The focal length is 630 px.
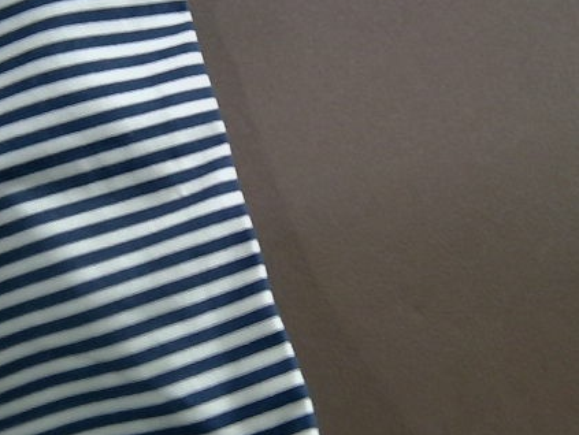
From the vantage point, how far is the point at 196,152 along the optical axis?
0.501 feet

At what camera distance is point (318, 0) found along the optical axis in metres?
0.16

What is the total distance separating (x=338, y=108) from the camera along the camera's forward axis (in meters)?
0.16

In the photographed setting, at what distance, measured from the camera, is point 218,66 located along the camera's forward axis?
16.3 cm

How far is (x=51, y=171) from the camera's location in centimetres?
14.7

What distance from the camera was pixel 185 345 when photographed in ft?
0.48

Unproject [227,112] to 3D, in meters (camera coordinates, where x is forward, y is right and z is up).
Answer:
(0.162, -0.016, 0.027)

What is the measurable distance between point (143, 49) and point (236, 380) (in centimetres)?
8.3

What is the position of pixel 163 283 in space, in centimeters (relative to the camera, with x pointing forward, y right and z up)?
(14.7, -2.9, -1.5)

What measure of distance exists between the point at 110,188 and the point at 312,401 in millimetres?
71

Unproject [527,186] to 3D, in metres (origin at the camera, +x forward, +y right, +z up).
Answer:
(0.160, 0.058, 0.008)

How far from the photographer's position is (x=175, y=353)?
14.5 cm

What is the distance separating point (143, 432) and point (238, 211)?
0.182 ft

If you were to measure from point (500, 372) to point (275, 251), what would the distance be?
6.1cm

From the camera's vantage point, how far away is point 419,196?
0.16m

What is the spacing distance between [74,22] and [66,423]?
0.312 ft

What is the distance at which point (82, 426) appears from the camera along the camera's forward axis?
0.15m

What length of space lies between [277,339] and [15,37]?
0.10 metres
